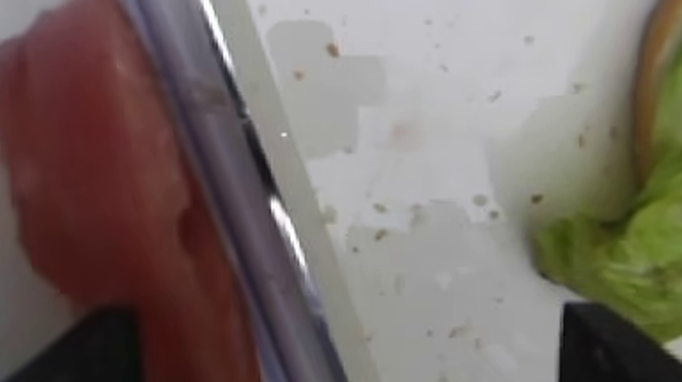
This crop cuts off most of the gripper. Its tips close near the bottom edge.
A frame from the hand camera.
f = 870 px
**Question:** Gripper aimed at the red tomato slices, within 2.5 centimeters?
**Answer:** no

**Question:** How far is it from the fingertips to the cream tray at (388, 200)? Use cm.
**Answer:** 7.8 centimeters

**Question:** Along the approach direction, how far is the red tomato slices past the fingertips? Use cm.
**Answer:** 0.7 centimeters

